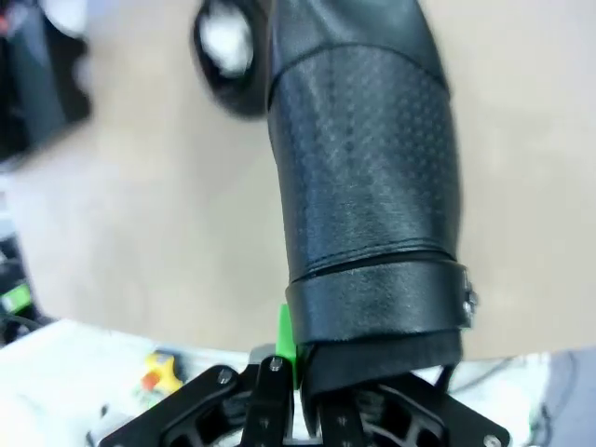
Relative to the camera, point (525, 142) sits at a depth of 0.273 m.
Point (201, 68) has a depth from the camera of 0.288 m.
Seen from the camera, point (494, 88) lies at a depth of 0.272 m.
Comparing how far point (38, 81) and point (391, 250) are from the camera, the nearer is point (391, 250).
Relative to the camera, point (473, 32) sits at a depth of 0.264 m.
